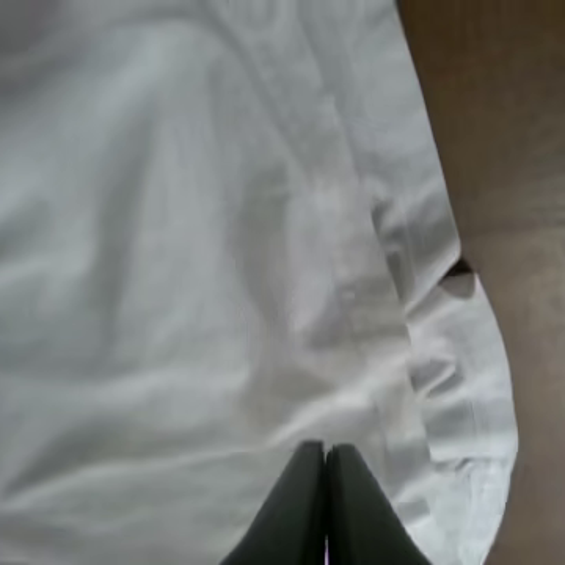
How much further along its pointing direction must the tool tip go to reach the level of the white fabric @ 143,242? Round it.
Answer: 5 in
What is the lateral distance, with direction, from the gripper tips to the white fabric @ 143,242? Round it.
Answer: Left 3 in
